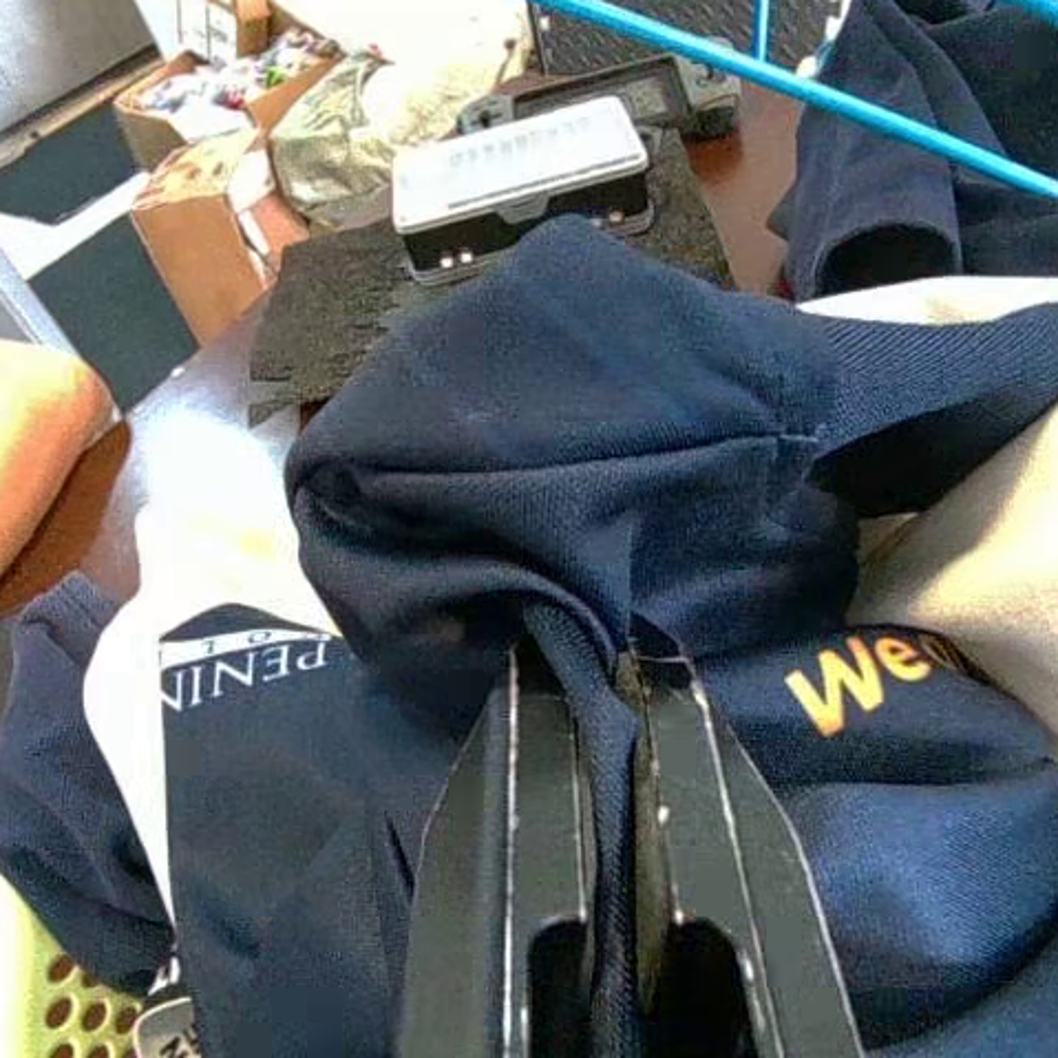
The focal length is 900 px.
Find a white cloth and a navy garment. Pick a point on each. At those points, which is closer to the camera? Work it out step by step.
White cloth: pixel (1052, 562), depth ≈ 10.5 cm
Navy garment: pixel (65, 842), depth ≈ 24.9 cm
Compare the depths: 10.5 < 24.9
Closer: white cloth
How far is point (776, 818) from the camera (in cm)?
7.1
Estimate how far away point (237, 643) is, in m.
0.181
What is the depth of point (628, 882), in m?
0.072
